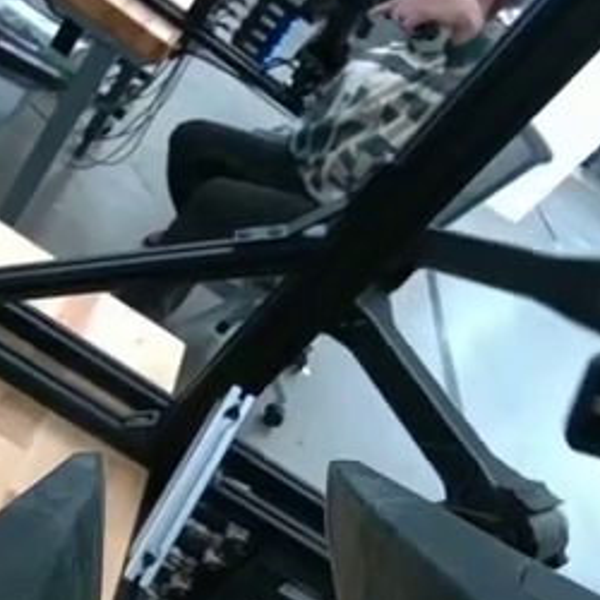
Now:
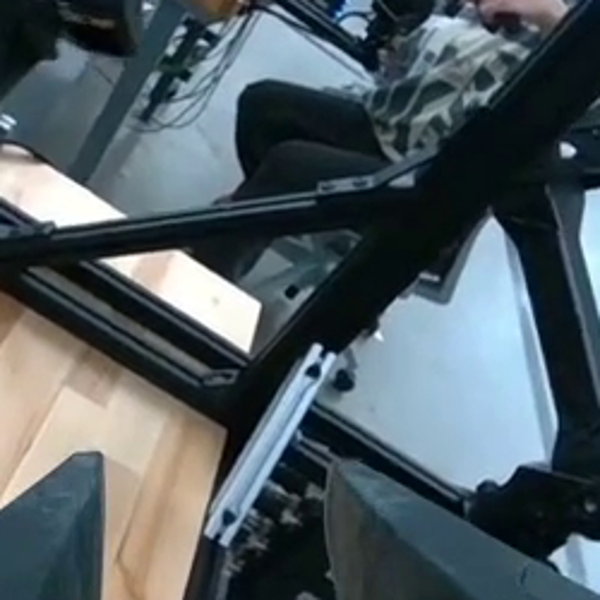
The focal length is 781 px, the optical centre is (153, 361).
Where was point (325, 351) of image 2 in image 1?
[243, 393]
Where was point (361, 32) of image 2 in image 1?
[287, 79]
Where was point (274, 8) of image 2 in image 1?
[204, 53]
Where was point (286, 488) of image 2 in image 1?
[209, 527]
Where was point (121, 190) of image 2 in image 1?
[52, 225]
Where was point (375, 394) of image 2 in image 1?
[303, 429]
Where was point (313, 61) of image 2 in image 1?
[242, 103]
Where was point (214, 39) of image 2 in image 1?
[148, 79]
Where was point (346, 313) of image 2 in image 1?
[265, 355]
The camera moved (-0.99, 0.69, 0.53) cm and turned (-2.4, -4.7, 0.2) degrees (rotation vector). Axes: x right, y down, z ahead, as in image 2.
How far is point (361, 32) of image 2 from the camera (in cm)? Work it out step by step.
In image 1: (287, 79)
Lens distortion: small
With the camera's turn undone = (287, 79) rotated by (2.4, 4.7, -0.2) degrees = (356, 35)
Disparity in x = 356 - 361 = -5 px, too small to triangulate
Depth by eye ~ 152.5 cm
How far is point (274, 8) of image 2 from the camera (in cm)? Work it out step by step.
In image 1: (204, 53)
Lens distortion: small
With the camera's turn undone = (204, 53) rotated by (2.4, 4.7, -0.2) degrees = (269, 11)
Disparity in x = 269 - 274 = -5 px, too small to triangulate
Depth by eye ~ 151.5 cm
